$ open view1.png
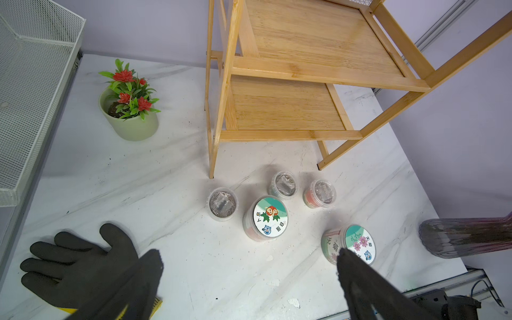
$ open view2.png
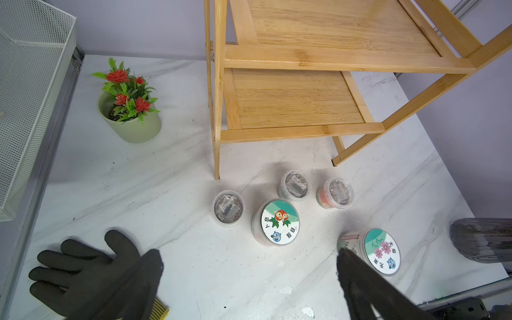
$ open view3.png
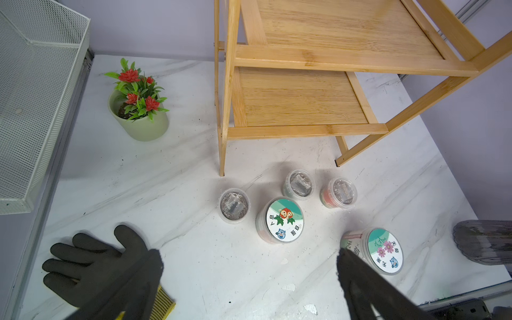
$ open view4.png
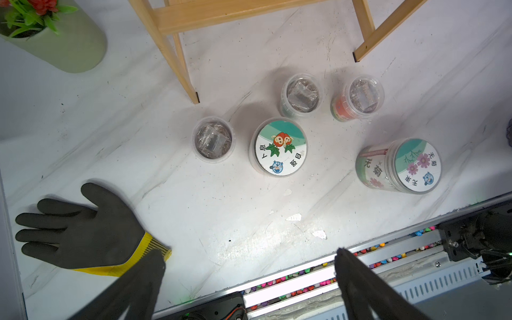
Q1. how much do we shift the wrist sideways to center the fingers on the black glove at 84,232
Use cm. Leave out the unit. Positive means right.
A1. -27.0

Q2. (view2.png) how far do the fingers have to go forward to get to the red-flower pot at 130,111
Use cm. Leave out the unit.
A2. 28.7

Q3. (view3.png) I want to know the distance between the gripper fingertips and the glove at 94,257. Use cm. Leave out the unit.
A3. 39.2

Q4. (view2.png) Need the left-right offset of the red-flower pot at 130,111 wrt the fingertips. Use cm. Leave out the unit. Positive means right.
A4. -23.5

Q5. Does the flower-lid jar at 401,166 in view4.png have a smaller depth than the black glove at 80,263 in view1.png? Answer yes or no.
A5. yes

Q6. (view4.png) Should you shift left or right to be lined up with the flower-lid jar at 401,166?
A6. right

